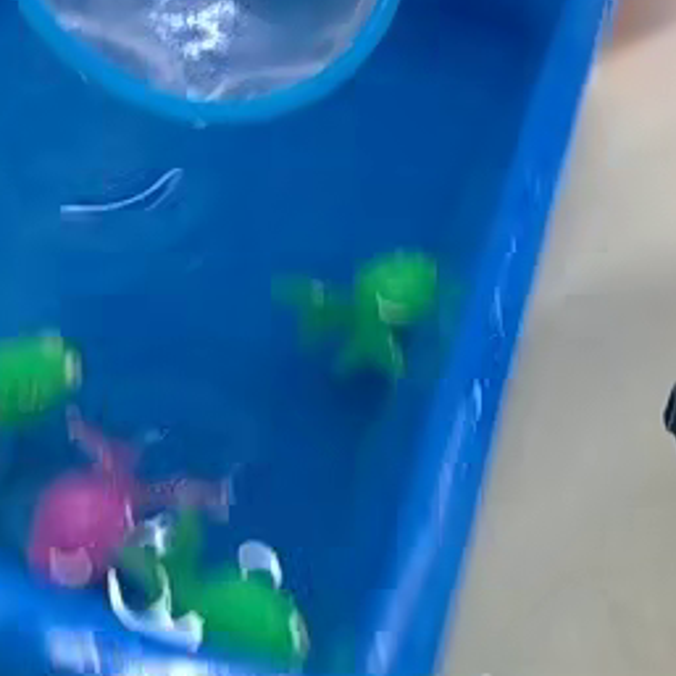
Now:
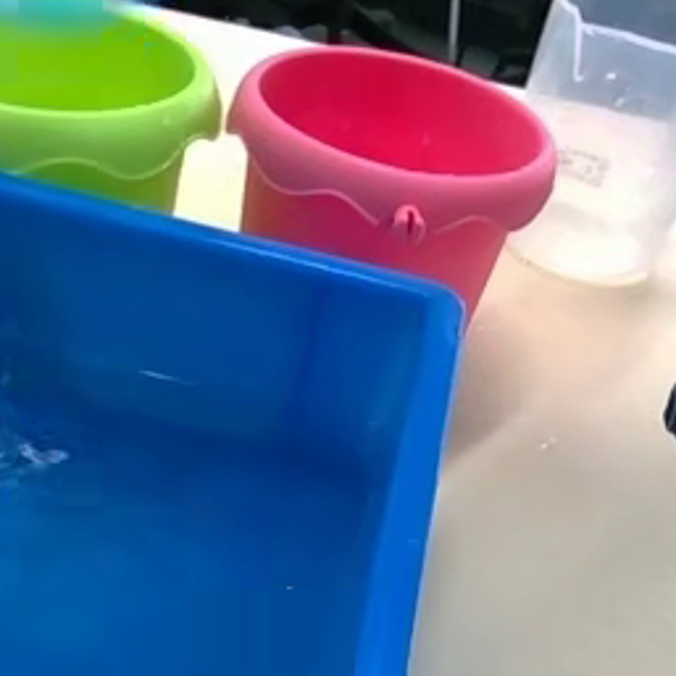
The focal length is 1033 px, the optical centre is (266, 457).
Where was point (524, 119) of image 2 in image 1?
out of view
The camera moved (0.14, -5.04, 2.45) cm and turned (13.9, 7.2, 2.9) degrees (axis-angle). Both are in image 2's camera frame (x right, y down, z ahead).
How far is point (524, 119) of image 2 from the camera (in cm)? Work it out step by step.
Match in image 1: out of view, so can't triangulate
Estimated depth ≈ 37.9 cm
